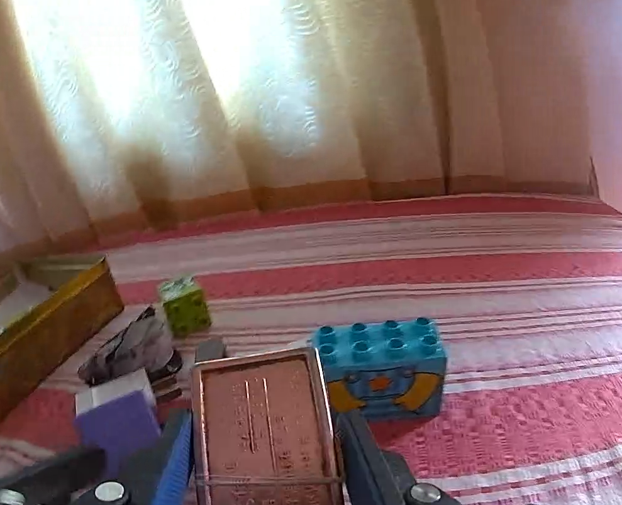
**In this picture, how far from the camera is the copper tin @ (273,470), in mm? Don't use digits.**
ninety-two millimetres

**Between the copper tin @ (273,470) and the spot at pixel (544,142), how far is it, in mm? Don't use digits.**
five hundred forty-six millimetres

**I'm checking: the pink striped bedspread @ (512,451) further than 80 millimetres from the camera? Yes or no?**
yes

